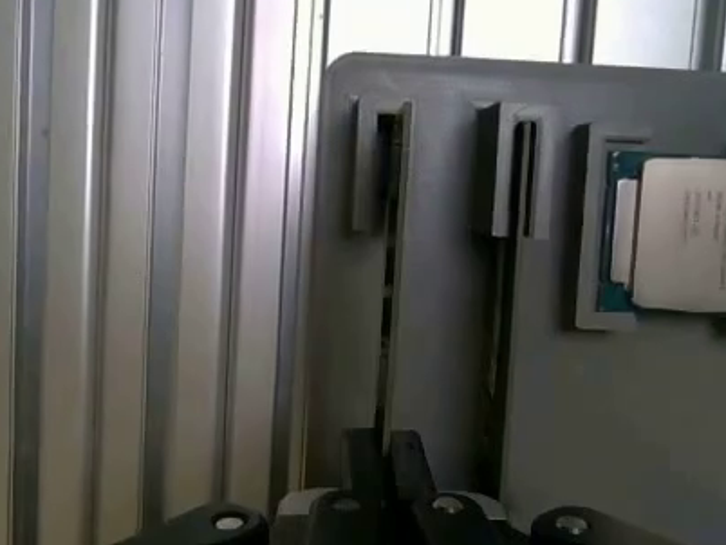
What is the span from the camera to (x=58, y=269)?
0.206 metres

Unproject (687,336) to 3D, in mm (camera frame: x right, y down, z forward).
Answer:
(97, 19, 219)

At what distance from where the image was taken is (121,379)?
0.211m

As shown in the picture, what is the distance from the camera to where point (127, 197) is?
0.674 feet

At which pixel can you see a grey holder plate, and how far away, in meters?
(651, 419), 0.221 meters

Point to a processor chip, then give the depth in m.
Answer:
(699, 230), 0.202 m

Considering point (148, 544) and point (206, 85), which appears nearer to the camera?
point (148, 544)

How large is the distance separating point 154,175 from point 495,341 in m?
0.112

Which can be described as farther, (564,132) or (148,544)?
(564,132)

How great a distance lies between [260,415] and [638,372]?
0.114 m

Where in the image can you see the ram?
(387, 286)

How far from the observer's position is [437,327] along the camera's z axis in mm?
212

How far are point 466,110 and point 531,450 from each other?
0.103 meters

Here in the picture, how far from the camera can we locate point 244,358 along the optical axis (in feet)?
0.700

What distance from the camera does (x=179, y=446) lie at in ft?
0.703

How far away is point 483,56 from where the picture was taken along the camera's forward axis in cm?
21.0

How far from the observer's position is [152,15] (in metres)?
0.201

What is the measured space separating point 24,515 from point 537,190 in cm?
17.9

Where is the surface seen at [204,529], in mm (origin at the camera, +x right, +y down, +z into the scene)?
(-22, 36, 99)
